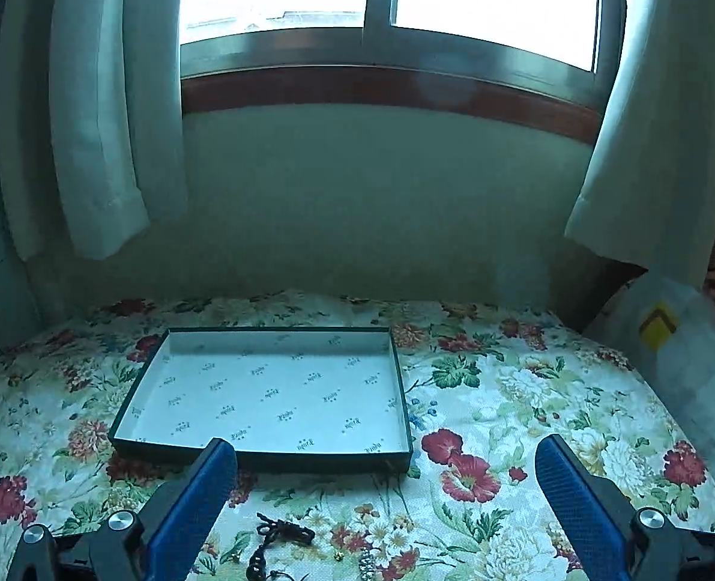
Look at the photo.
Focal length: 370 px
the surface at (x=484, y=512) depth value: 28.6 cm
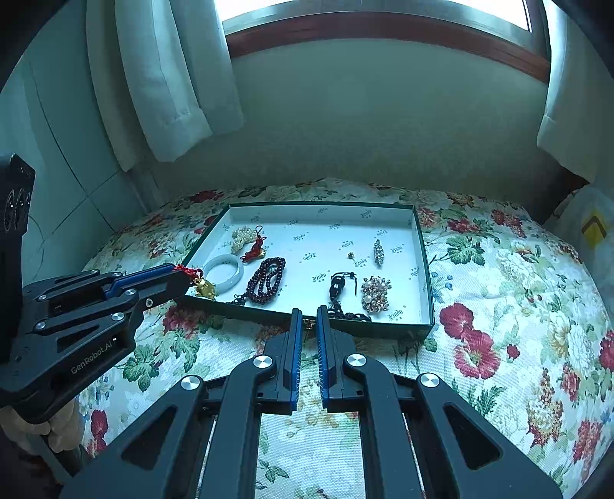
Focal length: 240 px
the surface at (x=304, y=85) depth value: 42.8 cm
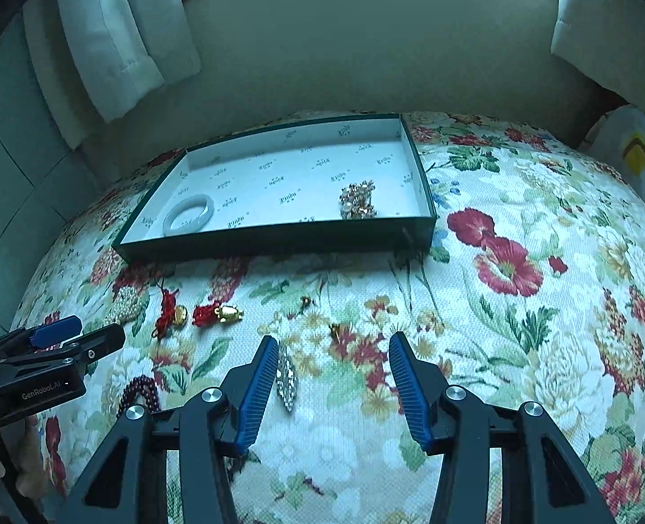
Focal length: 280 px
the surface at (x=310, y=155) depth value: 33.2 cm
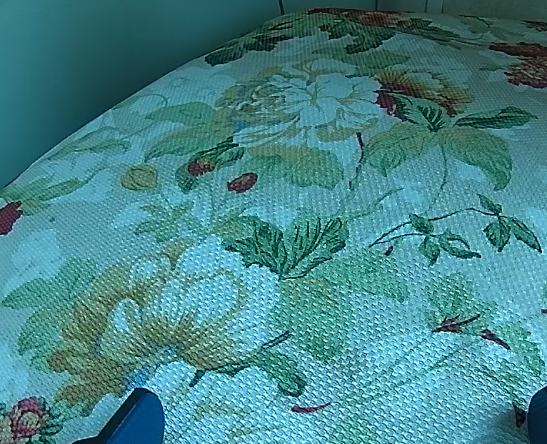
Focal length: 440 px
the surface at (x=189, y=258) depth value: 14.8 cm
